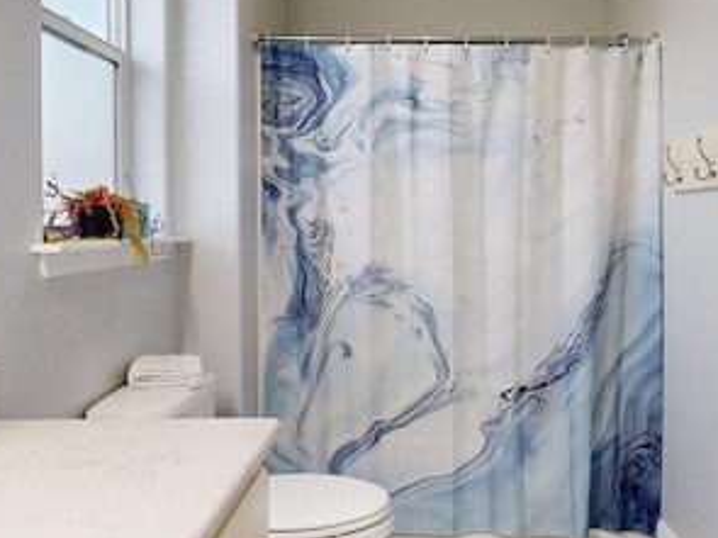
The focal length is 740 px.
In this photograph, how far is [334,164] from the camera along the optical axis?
8.30ft

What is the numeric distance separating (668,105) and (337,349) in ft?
4.55

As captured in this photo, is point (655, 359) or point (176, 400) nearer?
point (176, 400)

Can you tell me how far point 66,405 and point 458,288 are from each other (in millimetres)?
1306

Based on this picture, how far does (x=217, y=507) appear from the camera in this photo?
0.96 meters

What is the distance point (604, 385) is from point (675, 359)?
0.28 metres

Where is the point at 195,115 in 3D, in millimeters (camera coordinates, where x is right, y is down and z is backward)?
(-498, -483, -2342)

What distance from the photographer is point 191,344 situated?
2.43 meters

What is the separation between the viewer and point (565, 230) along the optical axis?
2469mm

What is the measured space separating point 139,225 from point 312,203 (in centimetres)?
80

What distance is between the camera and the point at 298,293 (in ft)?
8.44

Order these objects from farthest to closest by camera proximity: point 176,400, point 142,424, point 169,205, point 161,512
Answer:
1. point 169,205
2. point 176,400
3. point 142,424
4. point 161,512

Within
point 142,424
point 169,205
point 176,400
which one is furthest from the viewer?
point 169,205

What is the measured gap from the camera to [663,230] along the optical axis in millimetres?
2417

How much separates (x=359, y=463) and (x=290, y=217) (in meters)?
0.89

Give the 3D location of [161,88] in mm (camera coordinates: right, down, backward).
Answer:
(-583, -547, -2269)

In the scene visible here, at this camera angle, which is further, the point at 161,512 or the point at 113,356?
the point at 113,356

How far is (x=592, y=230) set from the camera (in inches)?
96.5

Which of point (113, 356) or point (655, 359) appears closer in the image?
point (113, 356)

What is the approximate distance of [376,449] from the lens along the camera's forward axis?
262cm

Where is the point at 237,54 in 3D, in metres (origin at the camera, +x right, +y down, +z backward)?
(-0.37, -0.67, -2.33)

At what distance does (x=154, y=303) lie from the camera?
218 cm

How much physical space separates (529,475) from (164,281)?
138 cm
